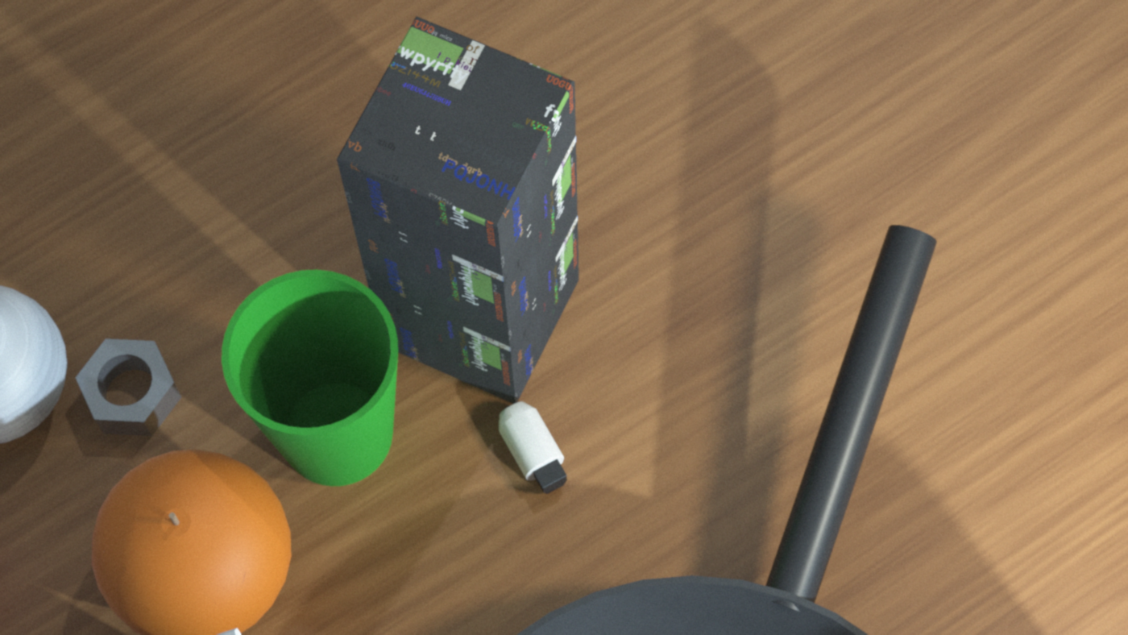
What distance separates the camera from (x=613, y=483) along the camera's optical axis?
1.029 meters

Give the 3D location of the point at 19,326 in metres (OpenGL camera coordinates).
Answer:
(-0.235, -0.004, -0.992)

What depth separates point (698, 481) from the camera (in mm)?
1028

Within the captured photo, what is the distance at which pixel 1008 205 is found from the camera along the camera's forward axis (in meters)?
1.076

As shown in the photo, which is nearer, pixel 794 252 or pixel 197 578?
pixel 197 578

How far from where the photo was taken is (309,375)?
3.381 feet

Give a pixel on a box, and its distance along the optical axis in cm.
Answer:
[466, 205], 85.9 cm

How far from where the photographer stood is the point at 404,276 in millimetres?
954

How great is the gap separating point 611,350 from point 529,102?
0.205 meters

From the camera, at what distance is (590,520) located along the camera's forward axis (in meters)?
1.022

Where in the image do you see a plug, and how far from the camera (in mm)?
(532,446), 1017 mm

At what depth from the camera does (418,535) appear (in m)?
1.021

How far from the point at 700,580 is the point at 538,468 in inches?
3.78

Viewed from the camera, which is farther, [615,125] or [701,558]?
[615,125]

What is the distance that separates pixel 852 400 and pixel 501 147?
20.8 cm

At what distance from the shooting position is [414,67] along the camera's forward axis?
2.889 feet

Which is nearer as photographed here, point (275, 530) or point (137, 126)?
point (275, 530)

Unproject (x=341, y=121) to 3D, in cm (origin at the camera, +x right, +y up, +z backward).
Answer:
(-10.6, 9.4, -109.7)

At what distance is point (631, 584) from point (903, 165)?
256 millimetres
